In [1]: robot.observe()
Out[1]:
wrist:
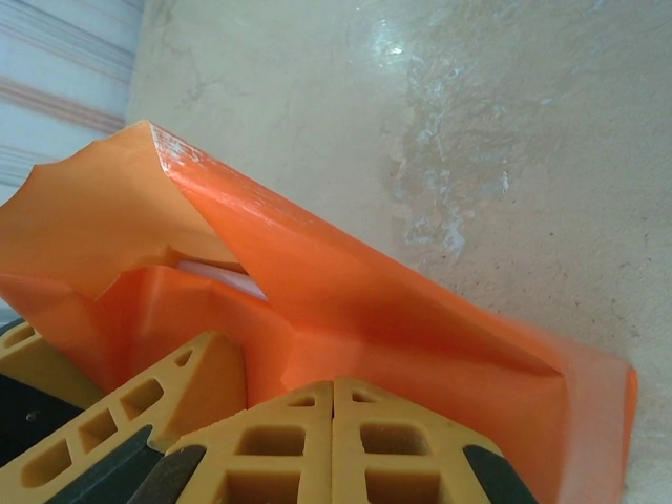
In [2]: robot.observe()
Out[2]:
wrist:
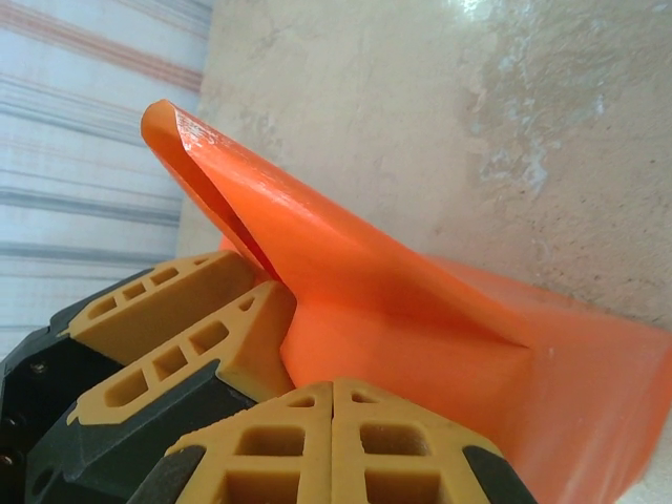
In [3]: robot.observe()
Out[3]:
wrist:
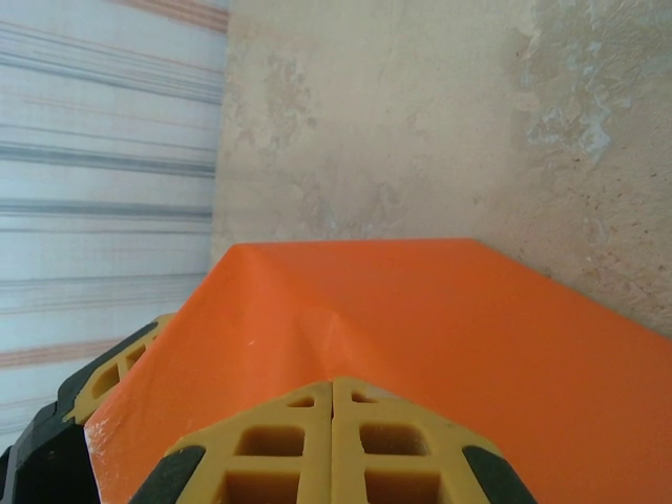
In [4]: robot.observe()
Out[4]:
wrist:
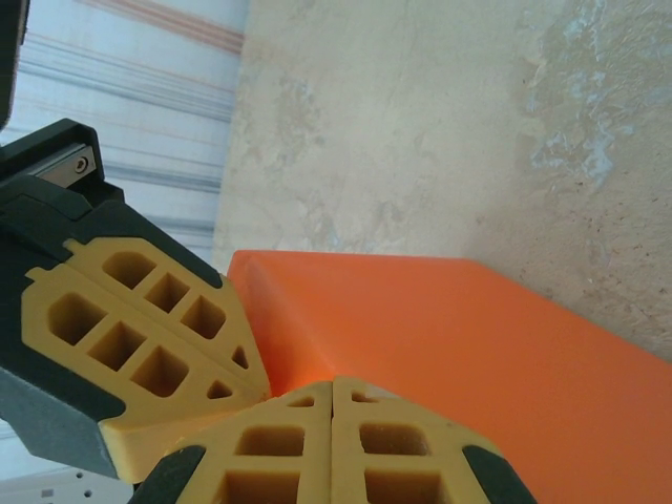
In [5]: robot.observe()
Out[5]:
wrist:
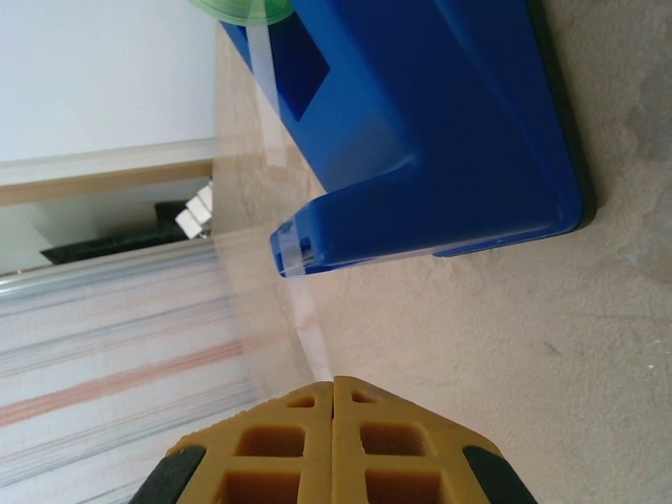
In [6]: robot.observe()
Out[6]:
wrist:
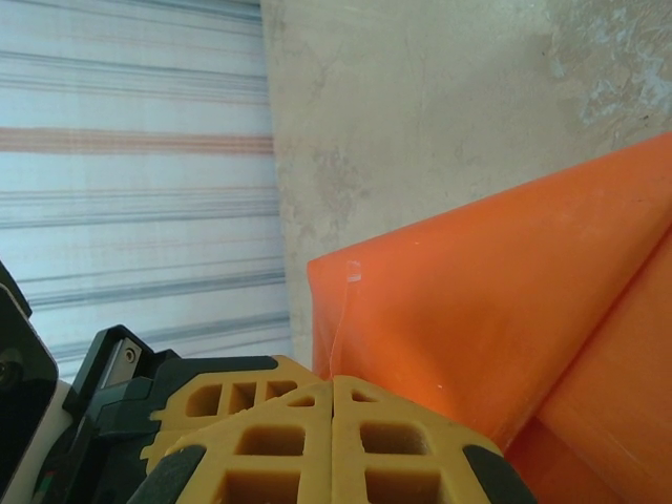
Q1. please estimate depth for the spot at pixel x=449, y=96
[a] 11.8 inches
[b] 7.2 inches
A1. a

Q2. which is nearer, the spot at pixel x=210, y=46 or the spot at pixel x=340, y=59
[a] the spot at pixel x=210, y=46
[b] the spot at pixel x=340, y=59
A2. b

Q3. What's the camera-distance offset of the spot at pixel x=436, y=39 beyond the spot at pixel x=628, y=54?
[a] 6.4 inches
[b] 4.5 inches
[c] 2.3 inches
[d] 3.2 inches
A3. b

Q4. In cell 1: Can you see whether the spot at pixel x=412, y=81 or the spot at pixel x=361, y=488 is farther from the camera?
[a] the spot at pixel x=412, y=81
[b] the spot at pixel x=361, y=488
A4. a

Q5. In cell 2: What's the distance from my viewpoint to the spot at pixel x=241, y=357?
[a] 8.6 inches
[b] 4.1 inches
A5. b

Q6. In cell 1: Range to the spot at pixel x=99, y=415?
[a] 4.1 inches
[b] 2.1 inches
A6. a

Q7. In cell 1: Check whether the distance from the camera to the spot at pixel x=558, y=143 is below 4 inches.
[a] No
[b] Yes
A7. a

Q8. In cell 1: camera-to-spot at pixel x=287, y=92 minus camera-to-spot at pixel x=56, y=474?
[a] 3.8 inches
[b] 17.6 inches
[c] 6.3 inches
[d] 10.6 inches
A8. d

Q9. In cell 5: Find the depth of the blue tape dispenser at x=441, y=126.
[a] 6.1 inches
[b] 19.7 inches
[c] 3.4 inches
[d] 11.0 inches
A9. c

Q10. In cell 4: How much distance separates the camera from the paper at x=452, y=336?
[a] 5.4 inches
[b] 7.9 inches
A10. a

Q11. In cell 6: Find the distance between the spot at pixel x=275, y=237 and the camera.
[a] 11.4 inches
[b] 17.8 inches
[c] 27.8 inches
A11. c

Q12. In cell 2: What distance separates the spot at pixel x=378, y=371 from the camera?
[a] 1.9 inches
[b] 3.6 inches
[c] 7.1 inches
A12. b

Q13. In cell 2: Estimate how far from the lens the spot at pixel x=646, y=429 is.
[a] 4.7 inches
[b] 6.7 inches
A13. b

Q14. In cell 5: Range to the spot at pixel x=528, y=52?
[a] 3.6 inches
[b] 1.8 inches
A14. a

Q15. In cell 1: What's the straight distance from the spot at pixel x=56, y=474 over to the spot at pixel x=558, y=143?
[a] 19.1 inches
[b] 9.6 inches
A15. b

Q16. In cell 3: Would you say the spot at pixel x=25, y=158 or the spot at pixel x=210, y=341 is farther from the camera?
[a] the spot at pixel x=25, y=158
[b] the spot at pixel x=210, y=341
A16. a

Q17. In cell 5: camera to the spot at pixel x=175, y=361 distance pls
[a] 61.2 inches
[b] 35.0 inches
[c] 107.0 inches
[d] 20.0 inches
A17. b

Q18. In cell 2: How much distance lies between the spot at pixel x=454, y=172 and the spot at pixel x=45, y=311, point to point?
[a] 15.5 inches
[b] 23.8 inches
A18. b

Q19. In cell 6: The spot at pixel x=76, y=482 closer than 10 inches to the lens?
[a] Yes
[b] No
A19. a

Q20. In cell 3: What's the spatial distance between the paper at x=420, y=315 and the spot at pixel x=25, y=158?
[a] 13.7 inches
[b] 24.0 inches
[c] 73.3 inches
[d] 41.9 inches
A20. b

